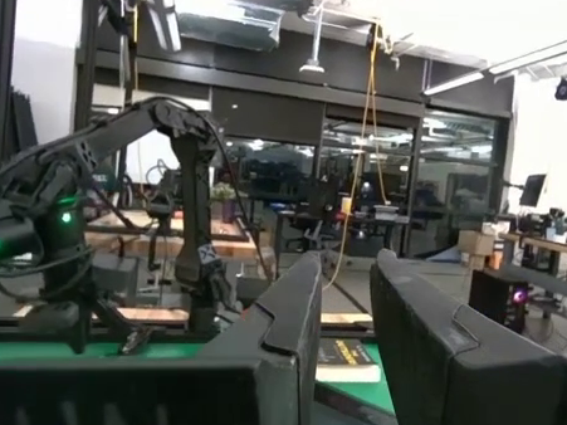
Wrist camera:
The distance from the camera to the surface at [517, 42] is 3.92m.
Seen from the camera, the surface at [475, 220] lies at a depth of 4.87m.
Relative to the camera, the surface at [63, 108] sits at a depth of 3.69m.
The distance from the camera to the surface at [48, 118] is 3.67m.
